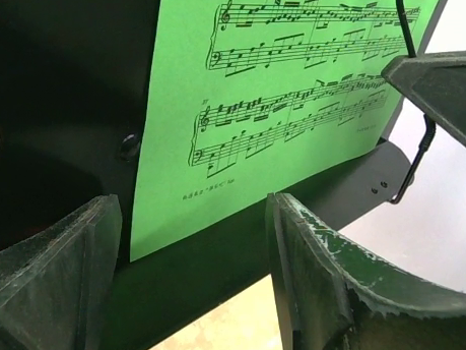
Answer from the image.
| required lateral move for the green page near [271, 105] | right |
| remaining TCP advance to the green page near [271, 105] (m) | 0.060 |
